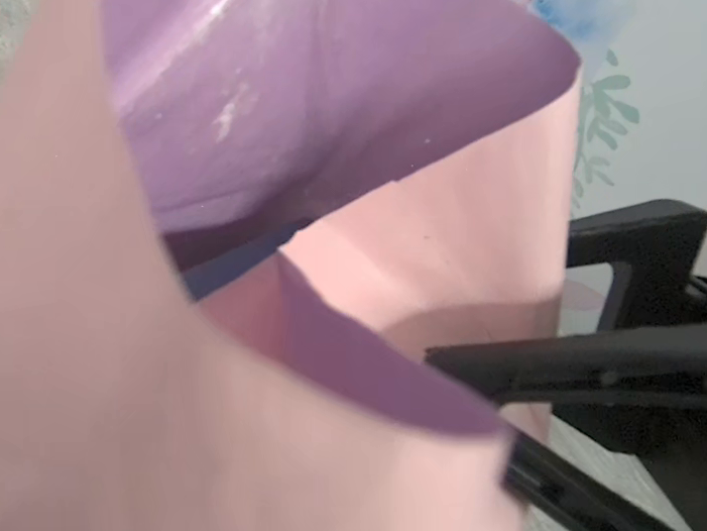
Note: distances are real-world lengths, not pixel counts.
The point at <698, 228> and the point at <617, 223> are 1.9 centimetres apart.
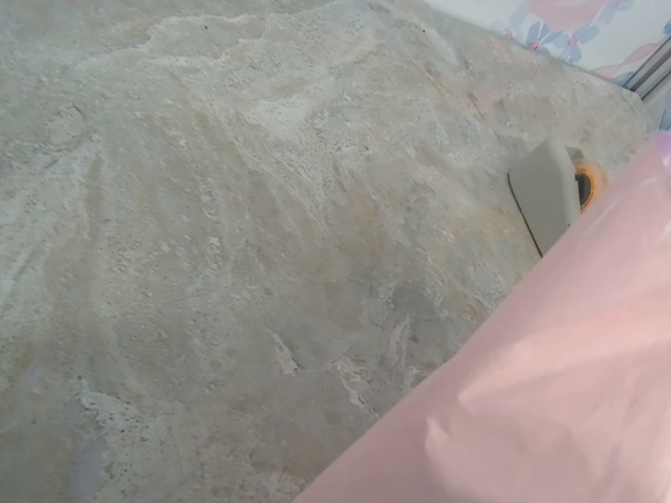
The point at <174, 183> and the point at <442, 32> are 32.9 centimetres apart.
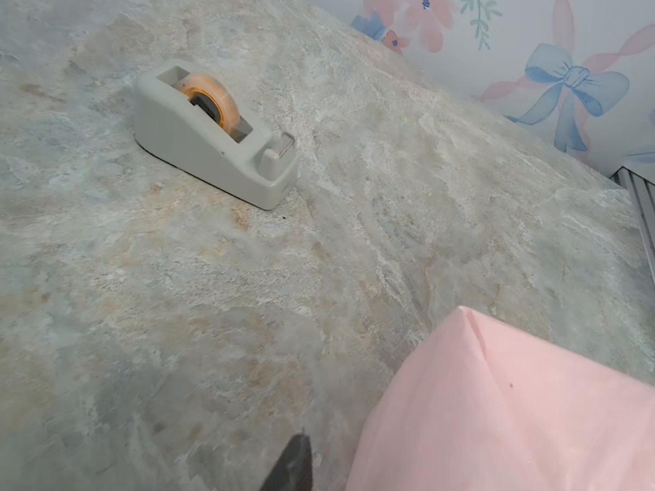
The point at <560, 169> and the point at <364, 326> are 39.8 centimetres apart.
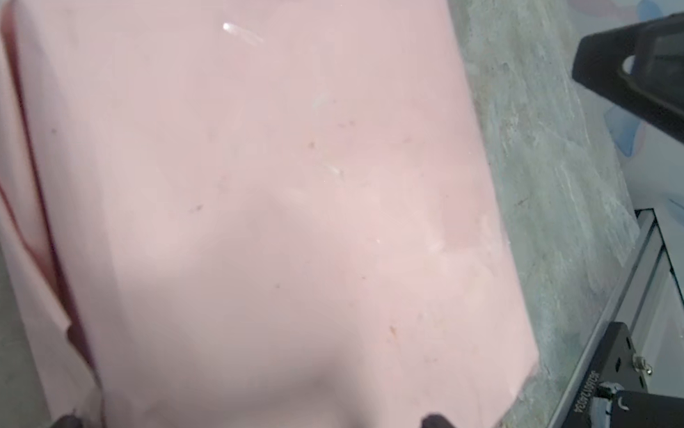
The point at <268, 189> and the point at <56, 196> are 4.4 centimetres apart.
